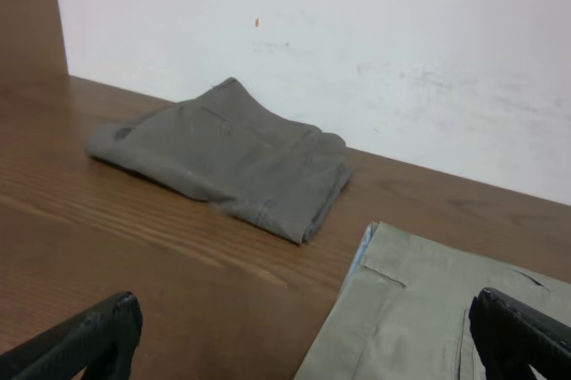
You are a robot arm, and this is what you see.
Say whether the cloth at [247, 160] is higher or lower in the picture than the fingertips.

In the picture, the cloth at [247, 160] appears higher than the fingertips.

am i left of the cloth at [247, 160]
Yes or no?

no

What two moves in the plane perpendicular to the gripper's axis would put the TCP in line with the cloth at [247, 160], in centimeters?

It's 7.5 cm left and 9.4 cm down in the gripper's frame.

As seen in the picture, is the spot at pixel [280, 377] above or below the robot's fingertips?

In the picture, the spot at pixel [280, 377] is below the robot's fingertips.

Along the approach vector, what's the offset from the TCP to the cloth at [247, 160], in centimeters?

About 34.3 cm, forward only.

